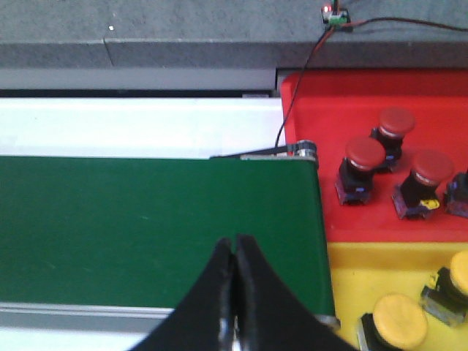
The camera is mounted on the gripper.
Operator: Tell me the distance between the red button located at (364, 150) and the yellow button located at (400, 321). In inches, please. Round it.
Robot: ~6 inches
Operator: Depth estimate for the yellow button located at (400, 321), please. In inches, please. Round it.
Robot: ~10 inches
Operator: Would the red button located at (364, 150) go between two walls 0.9 inches apart? Answer yes or no.
Robot: No
Operator: Please report the distance between the lens and the red tray located at (338, 104). In inches, please. Round it.
Robot: ~20 inches
